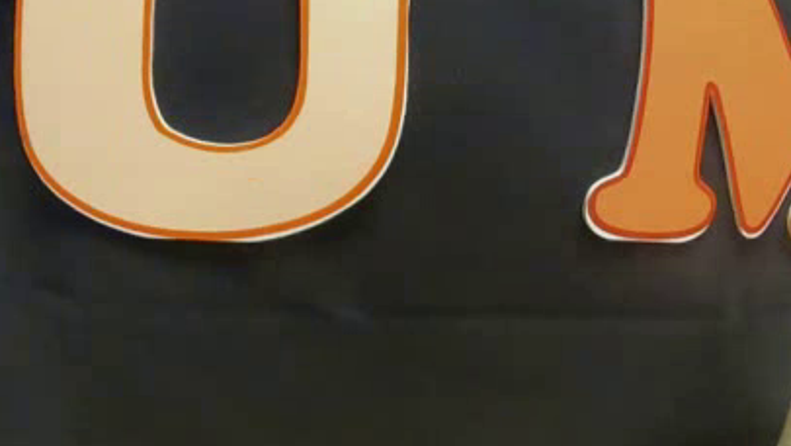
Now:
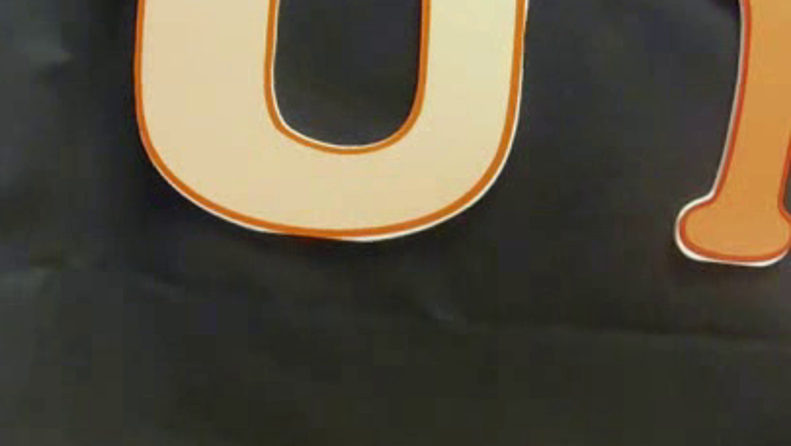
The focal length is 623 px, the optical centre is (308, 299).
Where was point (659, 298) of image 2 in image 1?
[576, 281]
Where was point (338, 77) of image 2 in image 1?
[221, 73]
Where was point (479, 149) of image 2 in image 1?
[367, 137]
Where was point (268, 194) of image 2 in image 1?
[153, 198]
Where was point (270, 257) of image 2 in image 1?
[168, 264]
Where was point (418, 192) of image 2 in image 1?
[308, 187]
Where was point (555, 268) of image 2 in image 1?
[460, 258]
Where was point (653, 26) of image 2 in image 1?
[549, 1]
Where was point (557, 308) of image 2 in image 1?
[466, 298]
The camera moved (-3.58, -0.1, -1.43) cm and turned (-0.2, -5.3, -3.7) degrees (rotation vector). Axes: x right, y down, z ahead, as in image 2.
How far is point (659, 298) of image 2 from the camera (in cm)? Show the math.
Match in image 1: (576, 281)
Lens distortion: too large to triangulate
Depth by eye: about 48.2 cm
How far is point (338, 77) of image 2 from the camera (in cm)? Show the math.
Match in image 1: (221, 73)
Lens distortion: too large to triangulate
Depth by eye: about 44.3 cm
